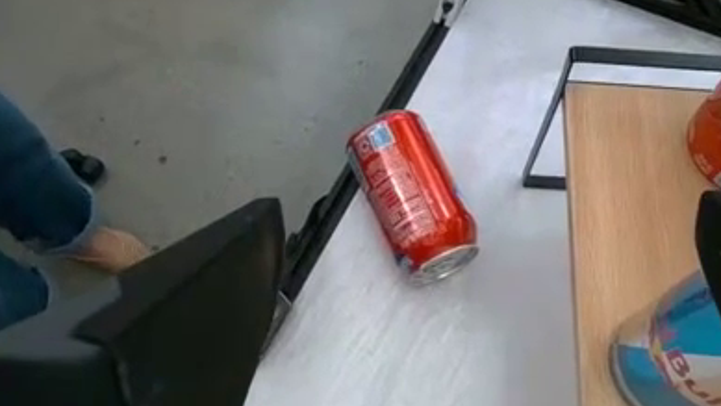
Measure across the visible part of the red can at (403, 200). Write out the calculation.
True size ≈ 5.9 cm
Edge pixels: (376, 214), (449, 177)
Size in the image = √((449 - 376)² + (214 - 177)²) = 82 px
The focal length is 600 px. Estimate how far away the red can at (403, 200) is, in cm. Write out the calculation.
Depth = focal length · true size / size in the image = 600 · 5.9 / 82 = 43.2 cm
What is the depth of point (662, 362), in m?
0.230
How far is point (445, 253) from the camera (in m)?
0.409
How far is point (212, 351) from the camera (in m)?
0.077
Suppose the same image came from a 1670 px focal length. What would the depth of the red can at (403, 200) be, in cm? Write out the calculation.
Depth = focal length · true size / size in the image = 1670 · 5.9 / 82 = 120.2 cm
